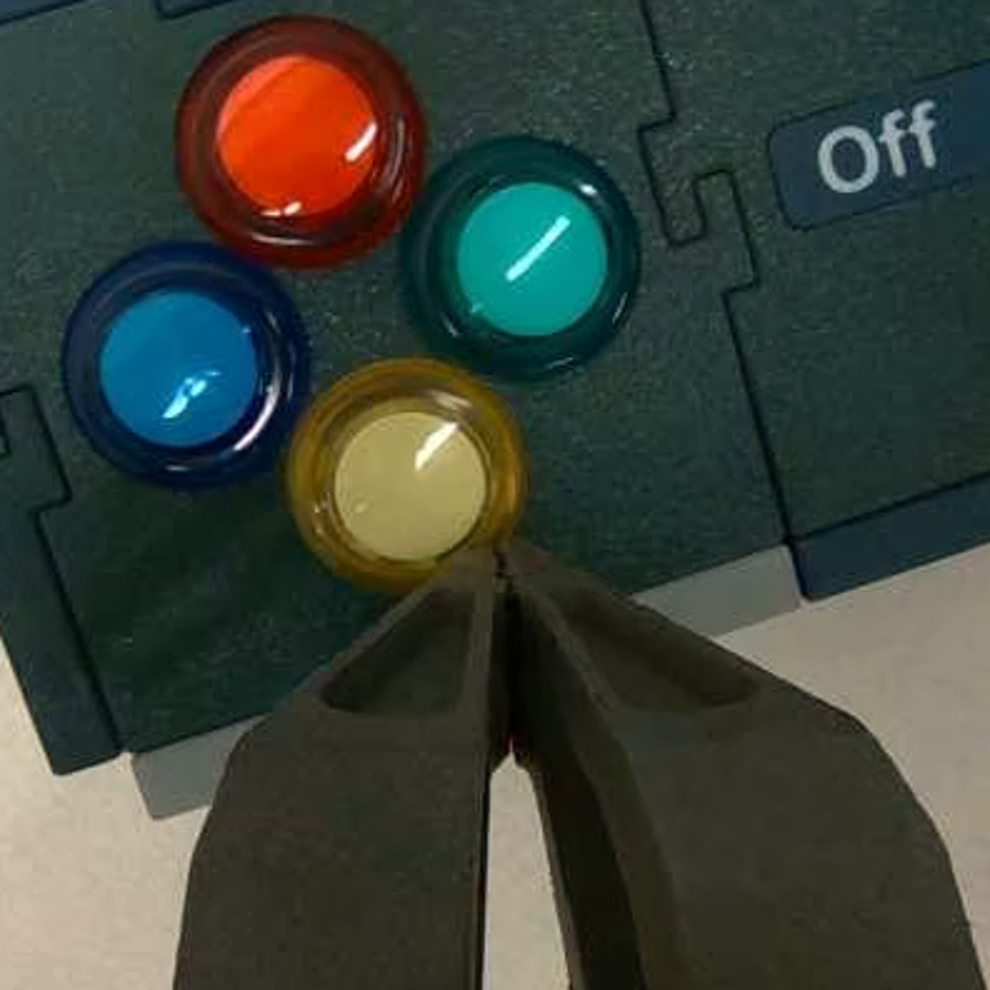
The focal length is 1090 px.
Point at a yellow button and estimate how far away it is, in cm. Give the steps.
Position in the image: (403, 488)
Opposite edges: (295, 524), (512, 416)
Apparent span = √((512 − 295)² + (524 − 416)²) = 242 px
Real span ≈ 3.3 cm
Depth = focal length × real span / apparent span = 1090 × 3.3 / 242 = 14.9 cm
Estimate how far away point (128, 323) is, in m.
0.138
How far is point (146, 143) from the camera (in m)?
0.143
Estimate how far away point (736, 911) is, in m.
0.069
